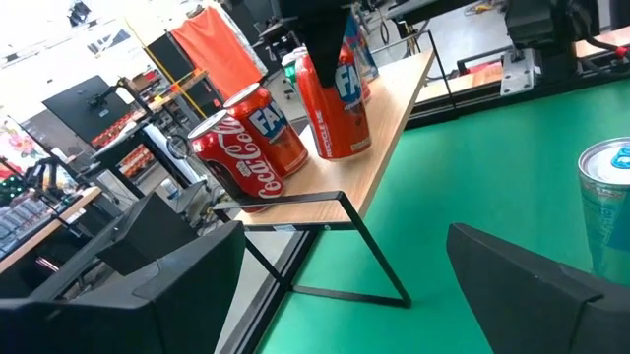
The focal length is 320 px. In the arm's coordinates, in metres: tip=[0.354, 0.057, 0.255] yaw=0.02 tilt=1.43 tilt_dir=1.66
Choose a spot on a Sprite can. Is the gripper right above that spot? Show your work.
Sprite can: pixel (604, 158)
Going straight down, the gripper lands: below the picture
Gap right in the picture ≈ 0.162 m
Gap up in the picture ≈ 0.121 m
Picture right, in the arm's axes = (cos(yaw), sin(yaw)) = (cos(0.02), sin(0.02)) = (1.000, 0.020)
Picture up, in the arm's axes = (-sin(yaw), cos(yaw)) = (-0.020, 1.000)
Move = gap right * picture right + gap up * picture up = 0.162 * (1.000, 0.020) + 0.121 * (-0.020, 1.000) = (0.160, 0.124) m
Target = tip + move = (0.354, 0.057) + (0.160, 0.124) = (0.514, 0.181) m
Length of the move = sqrt(0.160^2 + 0.124^2) = 0.202 m
Lined up (within 0.02 m)? 0.202 >= 0.02, so no
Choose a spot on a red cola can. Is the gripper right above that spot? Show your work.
Red cola can: pixel (226, 148)
Going straight down, the gripper lands: below the picture
Gap right in the picture ≈ -0.129 m
Gap up in the picture ≈ 0.237 m
Picture right, in the arm's axes = (cos(yaw), sin(yaw)) = (cos(0.02), sin(0.02)) = (1.000, 0.020)
Picture up, in the arm's axes = (-sin(yaw), cos(yaw)) = (-0.020, 1.000)
Move = gap right * picture right + gap up * picture up = -0.129 * (1.000, 0.020) + 0.237 * (-0.020, 1.000) = (-0.134, 0.234) m
Target = tip + move = (0.354, 0.057) + (-0.134, 0.234) = (0.220, 0.291) m
Length of the move = sqrt((-0.134)^2 + 0.234^2) = 0.270 m
Lined up (within 0.02 m)? 0.270 >= 0.02, so no
